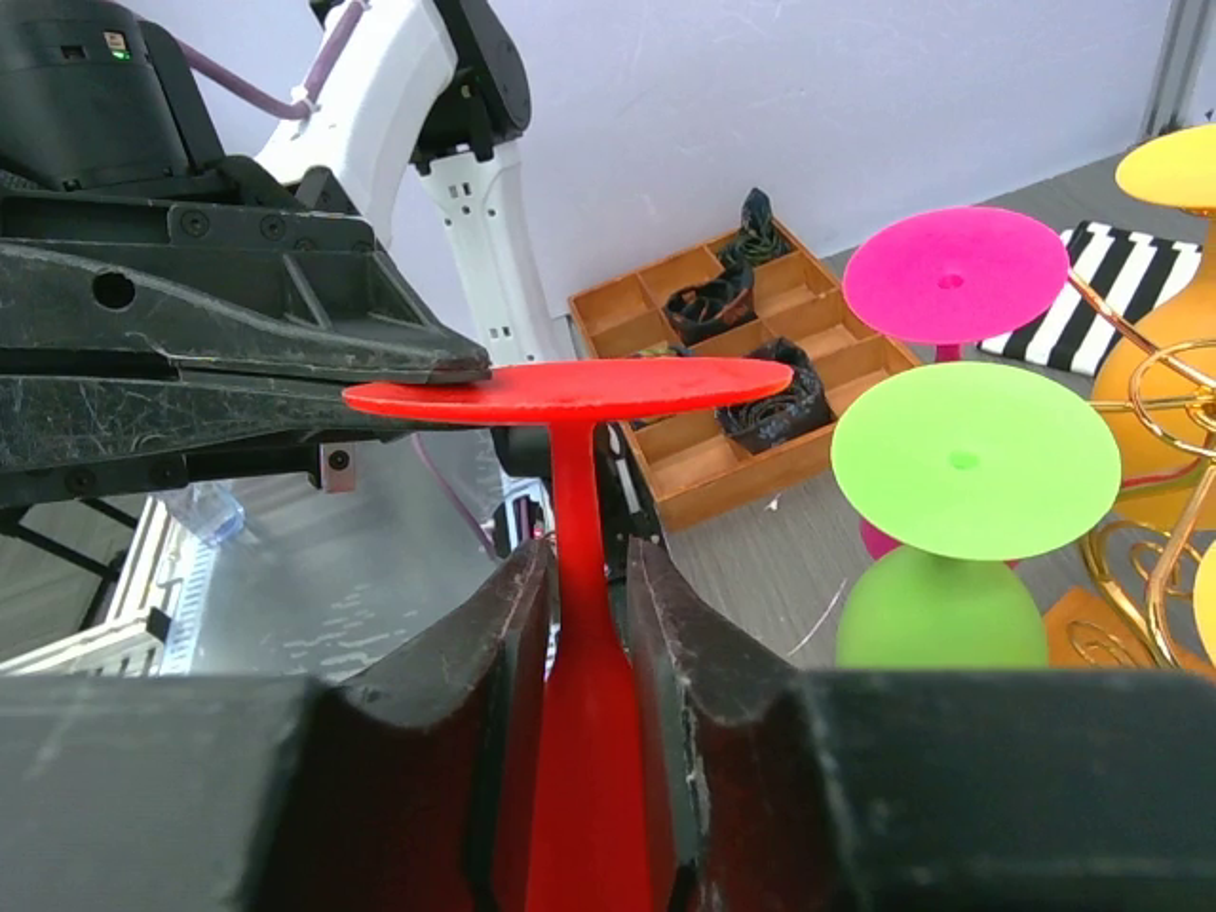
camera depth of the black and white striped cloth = 69 cm.
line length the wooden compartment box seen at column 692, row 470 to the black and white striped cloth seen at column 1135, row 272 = 46 cm.
